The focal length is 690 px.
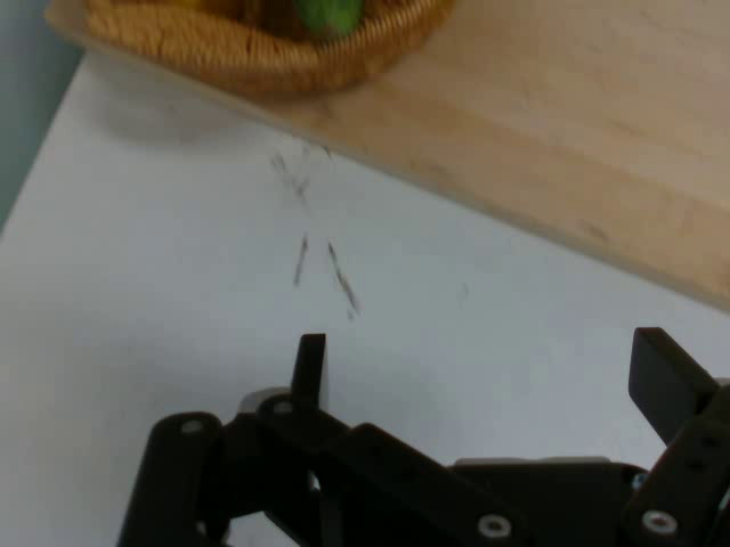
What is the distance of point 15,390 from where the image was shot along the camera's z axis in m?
0.367

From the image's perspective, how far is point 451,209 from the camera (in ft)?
1.247

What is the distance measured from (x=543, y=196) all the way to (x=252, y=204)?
161mm

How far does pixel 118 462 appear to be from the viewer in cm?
35.4

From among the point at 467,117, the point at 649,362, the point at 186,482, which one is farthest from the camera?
the point at 467,117

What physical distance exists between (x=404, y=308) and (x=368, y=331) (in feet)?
0.074

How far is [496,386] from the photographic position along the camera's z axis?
352 millimetres

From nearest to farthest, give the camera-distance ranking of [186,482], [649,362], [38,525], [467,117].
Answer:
1. [186,482]
2. [649,362]
3. [38,525]
4. [467,117]

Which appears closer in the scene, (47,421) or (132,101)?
(47,421)

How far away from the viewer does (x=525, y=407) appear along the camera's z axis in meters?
0.349

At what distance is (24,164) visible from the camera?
534 millimetres

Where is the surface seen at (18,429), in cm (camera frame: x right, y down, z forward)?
(-18.0, 8.1, 36.2)

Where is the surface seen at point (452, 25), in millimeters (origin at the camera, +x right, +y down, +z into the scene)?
(51, -145, 407)

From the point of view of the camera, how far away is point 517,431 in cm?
34.6

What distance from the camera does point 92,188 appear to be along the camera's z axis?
39.7cm

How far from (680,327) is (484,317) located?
99mm

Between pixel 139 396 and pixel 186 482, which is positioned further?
pixel 139 396

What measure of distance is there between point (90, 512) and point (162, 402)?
0.062m

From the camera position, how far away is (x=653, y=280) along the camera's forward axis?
1.189 ft

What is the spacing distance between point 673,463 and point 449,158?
291 mm

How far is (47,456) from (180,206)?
14.8cm

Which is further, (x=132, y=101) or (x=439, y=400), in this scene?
(x=132, y=101)

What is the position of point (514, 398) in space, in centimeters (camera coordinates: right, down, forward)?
(7.5, 6.4, 35.0)
